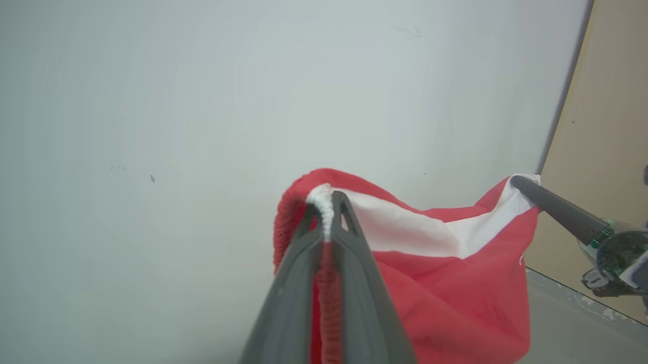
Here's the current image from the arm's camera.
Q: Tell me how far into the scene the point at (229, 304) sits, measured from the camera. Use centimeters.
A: approx. 40.7 centimeters
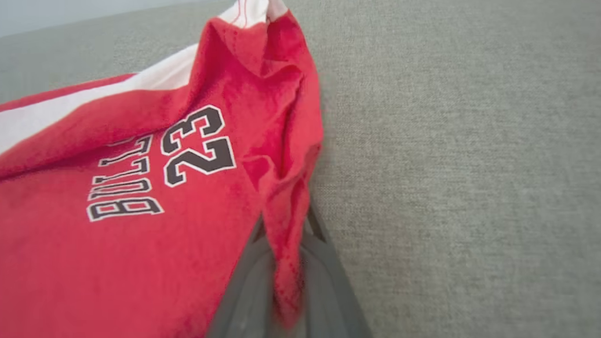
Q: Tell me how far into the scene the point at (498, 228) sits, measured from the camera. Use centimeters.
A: approx. 9.2 centimeters
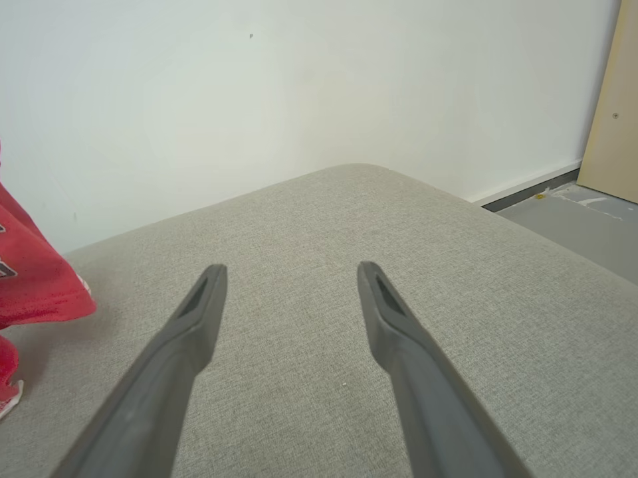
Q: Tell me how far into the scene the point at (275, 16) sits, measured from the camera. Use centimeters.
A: approx. 54.4 centimeters
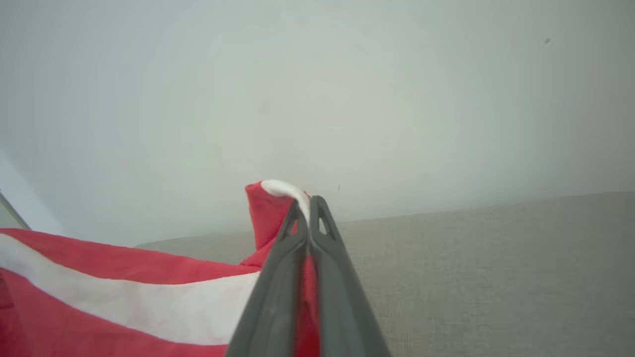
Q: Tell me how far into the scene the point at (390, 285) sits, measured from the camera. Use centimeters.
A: approx. 27.5 centimeters
